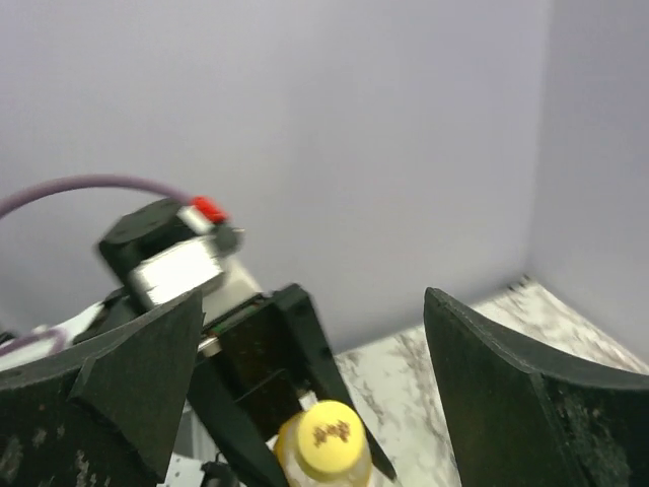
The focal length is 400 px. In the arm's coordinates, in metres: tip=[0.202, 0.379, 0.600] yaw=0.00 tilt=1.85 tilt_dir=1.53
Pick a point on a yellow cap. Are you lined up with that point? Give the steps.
Yellow cap: pixel (330, 428)
Spot straight below the gripper: (336, 397)
Gap right in the image: about -0.003 m
Gap up in the image: about -0.015 m
Image right, in the arm's axes = (cos(yaw), sin(yaw)) = (cos(0.00), sin(0.00)) = (1.000, 0.000)
Image up, in the arm's axes = (-sin(yaw), cos(yaw)) = (0.000, 1.000)
Move = gap right * image right + gap up * image up = -0.003 * (1.000, 0.000) + (-0.015) * (0.000, 1.000) = (-0.003, -0.015) m
Goal = tip + move = (0.202, 0.379) + (-0.003, -0.015) = (0.199, 0.364) m
Length of the move = sqrt((-0.003)^2 + (-0.015)^2) = 0.015 m
Lined up (within 0.02 m)? 0.015 < 0.02, so yes
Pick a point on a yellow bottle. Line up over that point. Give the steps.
Yellow bottle: pixel (320, 446)
Spot straight below the gripper: (336, 397)
Gap right in the image: about -0.007 m
Gap up in the image: about -0.021 m
Image right, in the arm's axes = (cos(yaw), sin(yaw)) = (cos(0.00), sin(0.00)) = (1.000, 0.000)
Image up, in the arm's axes = (-sin(yaw), cos(yaw)) = (0.000, 1.000)
Move = gap right * image right + gap up * image up = -0.007 * (1.000, 0.000) + (-0.021) * (0.000, 1.000) = (-0.007, -0.021) m
Goal = tip + move = (0.202, 0.379) + (-0.007, -0.021) = (0.195, 0.358) m
Length of the move = sqrt((-0.007)^2 + (-0.021)^2) = 0.022 m
Lined up before the move (within 0.02 m)? 0.022 >= 0.02, so no
